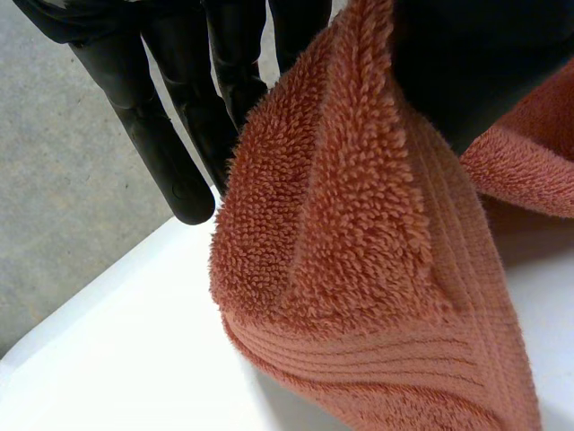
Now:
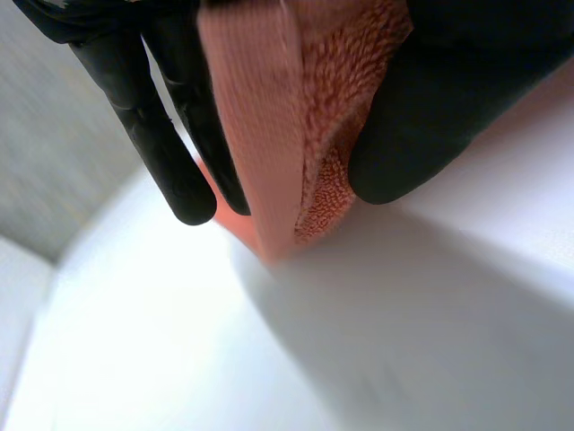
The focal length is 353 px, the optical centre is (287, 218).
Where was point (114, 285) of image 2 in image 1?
[36, 395]
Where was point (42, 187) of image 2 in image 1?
[6, 282]
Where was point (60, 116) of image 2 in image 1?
[37, 223]
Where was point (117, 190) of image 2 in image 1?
[76, 289]
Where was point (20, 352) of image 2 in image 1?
out of view
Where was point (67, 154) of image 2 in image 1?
[36, 255]
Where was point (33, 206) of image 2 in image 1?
out of view
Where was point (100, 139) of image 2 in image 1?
[69, 244]
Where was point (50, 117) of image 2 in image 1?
[28, 223]
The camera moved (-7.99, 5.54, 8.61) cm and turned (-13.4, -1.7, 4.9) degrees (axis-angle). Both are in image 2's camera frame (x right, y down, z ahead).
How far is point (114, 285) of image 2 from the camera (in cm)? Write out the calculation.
Same point in image 1: (36, 395)
Lens distortion: small
Without the rotation = (36, 395) rotated by (13.4, 1.7, -4.9) degrees = (83, 316)
Parallax in x = 83 − 114 = -31 px
Pixels from centre = 83 − 287 = -204 px
Depth = (focal length × move right − pixels from centre × move ahead) ÷ parallax = (353 × (-7.99) − (-204) × 8.61) ÷ (-31) = (-2820.47 − (-1756.44)) ÷ (-31) = -1064.03 ÷ (-31) = 34.3 cm
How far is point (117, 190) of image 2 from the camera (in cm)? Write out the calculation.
Same point in image 1: (76, 289)
Lens distortion: small
Without the rotation = (76, 289) rotated by (13.4, 1.7, -4.9) degrees = (98, 222)
Parallax in y = 222 − 190 = 32 px
Pixels from centre = 222 − 218 = 4 px
Depth = (focal length × move down − pixels from centre × move ahead) ÷ parallax = (353 × 5.54 − 4 × 8.61) ÷ 32 = (1955.62 − 34.44) ÷ 32 = 1921.18 ÷ 32 = 60.0 cm
